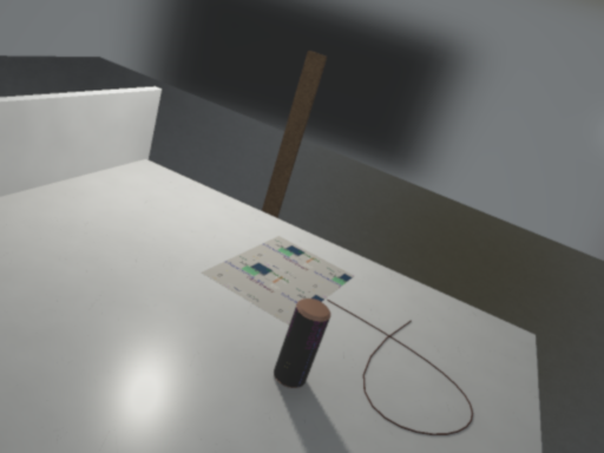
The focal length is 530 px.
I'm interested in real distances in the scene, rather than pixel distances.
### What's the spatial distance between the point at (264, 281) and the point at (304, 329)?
roughly 0.319 meters

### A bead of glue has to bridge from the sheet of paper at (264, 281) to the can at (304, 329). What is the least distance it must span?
roughly 0.111 meters

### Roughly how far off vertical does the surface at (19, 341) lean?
roughly 90 deg

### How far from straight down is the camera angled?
roughly 67 deg

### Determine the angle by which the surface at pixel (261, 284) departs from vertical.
roughly 90 deg

